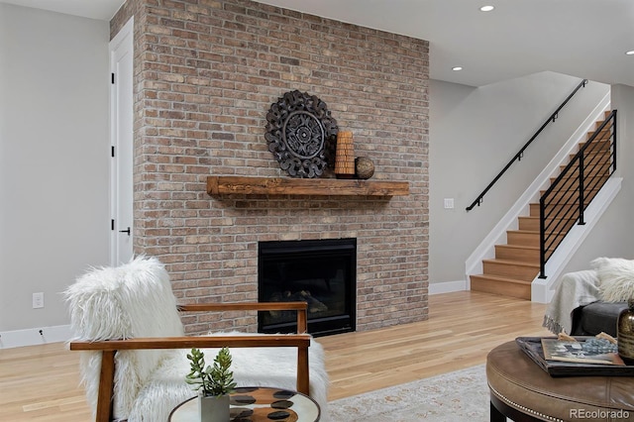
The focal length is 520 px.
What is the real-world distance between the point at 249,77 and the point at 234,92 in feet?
0.59

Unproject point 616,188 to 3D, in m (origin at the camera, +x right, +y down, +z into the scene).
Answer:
(3.97, -0.30, 6.90)

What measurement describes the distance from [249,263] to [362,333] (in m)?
1.23

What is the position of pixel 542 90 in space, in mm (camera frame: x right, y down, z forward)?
(3292, -1758, 7602)

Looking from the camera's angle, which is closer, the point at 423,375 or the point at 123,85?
the point at 423,375

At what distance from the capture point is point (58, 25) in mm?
4258

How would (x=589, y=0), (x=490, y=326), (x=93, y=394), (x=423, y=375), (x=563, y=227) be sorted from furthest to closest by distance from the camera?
(x=563, y=227) → (x=490, y=326) → (x=589, y=0) → (x=423, y=375) → (x=93, y=394)

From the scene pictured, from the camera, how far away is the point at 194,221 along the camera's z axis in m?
3.81

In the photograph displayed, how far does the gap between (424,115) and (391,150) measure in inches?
21.8

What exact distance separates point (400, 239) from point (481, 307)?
1460 mm

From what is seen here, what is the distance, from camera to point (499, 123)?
7.13m

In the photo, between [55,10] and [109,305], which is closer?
[109,305]

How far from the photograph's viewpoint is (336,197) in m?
4.47

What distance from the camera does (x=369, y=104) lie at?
4668 mm

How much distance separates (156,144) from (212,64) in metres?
0.74

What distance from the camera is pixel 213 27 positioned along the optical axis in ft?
12.7

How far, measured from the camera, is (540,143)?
7633 mm

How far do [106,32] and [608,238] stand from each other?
633cm

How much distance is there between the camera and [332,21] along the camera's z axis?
444 cm

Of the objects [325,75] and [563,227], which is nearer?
[325,75]

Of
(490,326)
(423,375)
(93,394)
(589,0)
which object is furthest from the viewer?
(490,326)

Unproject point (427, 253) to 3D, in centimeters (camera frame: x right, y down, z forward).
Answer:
(108, 41, 508)

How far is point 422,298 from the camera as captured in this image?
198 inches
